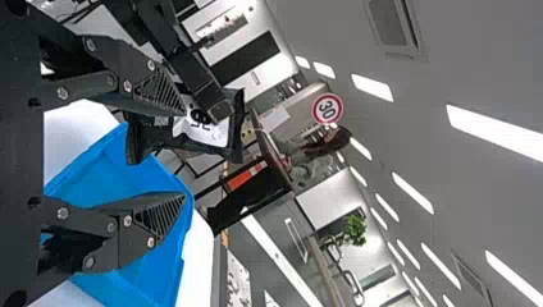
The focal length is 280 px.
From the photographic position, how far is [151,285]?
1.432 ft

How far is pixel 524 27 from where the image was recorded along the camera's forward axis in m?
1.798

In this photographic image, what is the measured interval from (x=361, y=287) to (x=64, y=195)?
890.6cm

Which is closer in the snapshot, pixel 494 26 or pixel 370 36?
pixel 494 26

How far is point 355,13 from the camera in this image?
3727 millimetres

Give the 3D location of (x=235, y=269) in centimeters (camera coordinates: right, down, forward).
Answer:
(-39.6, 115.1, 272.4)

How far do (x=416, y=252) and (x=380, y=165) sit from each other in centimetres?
259.7

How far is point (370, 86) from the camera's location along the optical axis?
14.795 feet

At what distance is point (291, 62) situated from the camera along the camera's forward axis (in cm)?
812.0

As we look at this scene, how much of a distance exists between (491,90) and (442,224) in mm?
3212

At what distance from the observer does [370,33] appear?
3625mm

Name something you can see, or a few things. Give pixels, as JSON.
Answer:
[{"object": "packet", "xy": [236, 128]}]

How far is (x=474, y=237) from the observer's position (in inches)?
156.79

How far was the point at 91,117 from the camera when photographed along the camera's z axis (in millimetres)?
601

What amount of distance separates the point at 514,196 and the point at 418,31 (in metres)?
1.919

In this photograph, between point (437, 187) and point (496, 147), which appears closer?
point (496, 147)

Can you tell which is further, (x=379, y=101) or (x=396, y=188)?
(x=396, y=188)

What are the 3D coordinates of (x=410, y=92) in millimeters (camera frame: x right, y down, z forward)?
(1713, -759, 3509)
